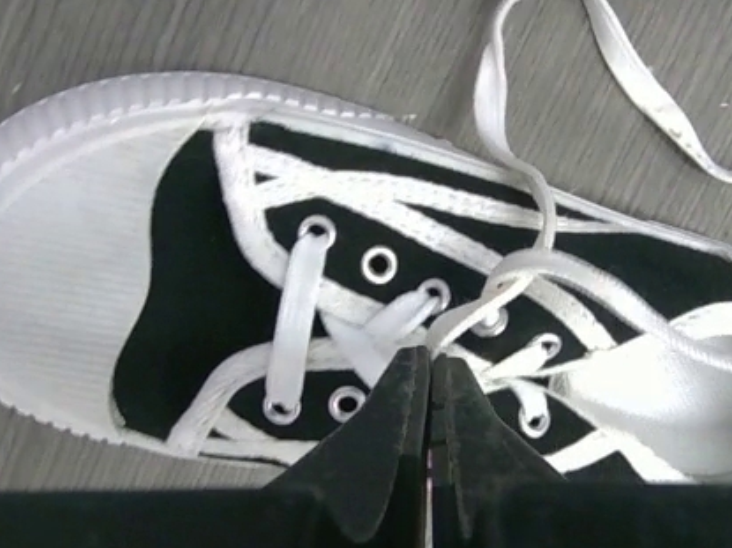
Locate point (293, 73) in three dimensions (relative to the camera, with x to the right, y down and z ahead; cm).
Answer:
(-1.9, -5.5, 20.9)

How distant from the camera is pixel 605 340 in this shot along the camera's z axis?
16.9 cm

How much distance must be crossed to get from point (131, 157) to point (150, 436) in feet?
0.218

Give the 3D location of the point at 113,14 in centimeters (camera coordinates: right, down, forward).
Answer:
(-6.3, -6.6, 19.9)

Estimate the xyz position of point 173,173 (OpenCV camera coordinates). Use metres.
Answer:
(-0.042, -0.022, 0.173)

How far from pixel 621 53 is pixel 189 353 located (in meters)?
0.150

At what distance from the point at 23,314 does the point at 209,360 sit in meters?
0.041

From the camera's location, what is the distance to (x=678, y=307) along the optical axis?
0.169 m

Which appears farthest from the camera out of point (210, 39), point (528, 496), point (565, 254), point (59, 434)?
point (59, 434)

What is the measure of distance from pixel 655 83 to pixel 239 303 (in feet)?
0.468

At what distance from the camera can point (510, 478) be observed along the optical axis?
83 millimetres

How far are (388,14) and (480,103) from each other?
0.117ft

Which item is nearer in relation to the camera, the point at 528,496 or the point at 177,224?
the point at 528,496

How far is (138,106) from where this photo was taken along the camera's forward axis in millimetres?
174

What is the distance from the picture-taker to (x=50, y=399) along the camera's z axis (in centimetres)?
18.1

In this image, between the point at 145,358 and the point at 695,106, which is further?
the point at 695,106

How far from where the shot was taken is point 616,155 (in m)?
0.231

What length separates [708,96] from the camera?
0.232 meters

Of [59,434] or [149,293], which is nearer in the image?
[149,293]

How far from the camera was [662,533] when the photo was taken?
32 mm

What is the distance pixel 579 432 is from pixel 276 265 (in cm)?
7.9

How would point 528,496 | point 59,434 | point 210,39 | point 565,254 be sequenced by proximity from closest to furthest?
point 528,496
point 565,254
point 210,39
point 59,434

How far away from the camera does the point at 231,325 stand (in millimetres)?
179
